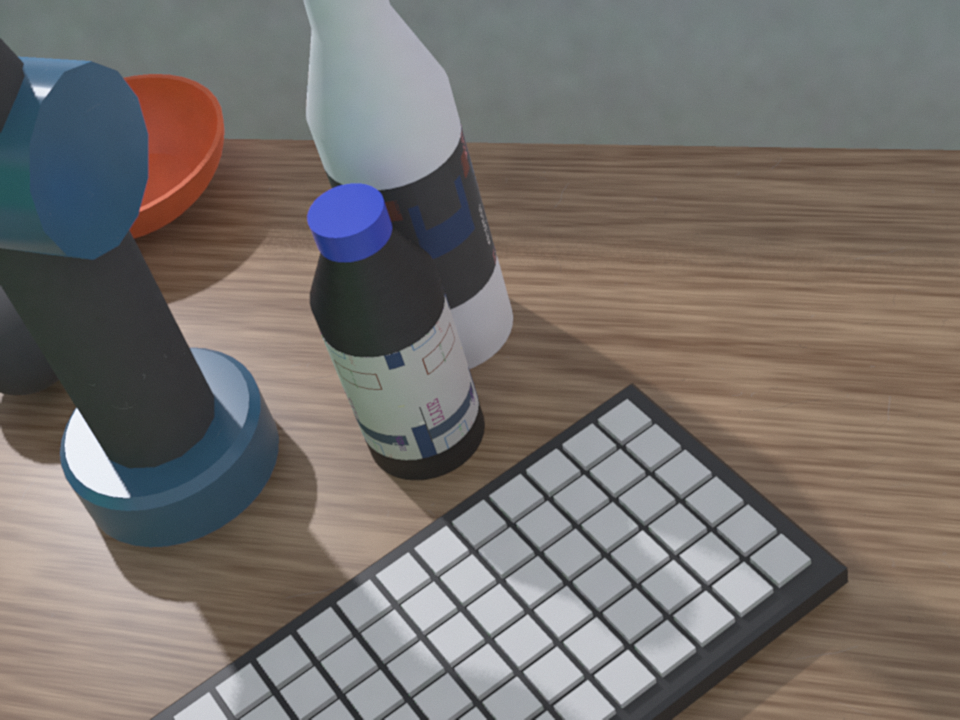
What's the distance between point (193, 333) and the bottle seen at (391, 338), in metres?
about 0.190 m
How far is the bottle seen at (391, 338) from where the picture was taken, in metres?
about 0.599 m
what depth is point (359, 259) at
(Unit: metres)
about 0.582 m
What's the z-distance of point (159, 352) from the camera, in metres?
about 0.621 m
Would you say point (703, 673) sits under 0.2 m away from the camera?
no
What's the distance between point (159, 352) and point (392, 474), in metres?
about 0.116 m
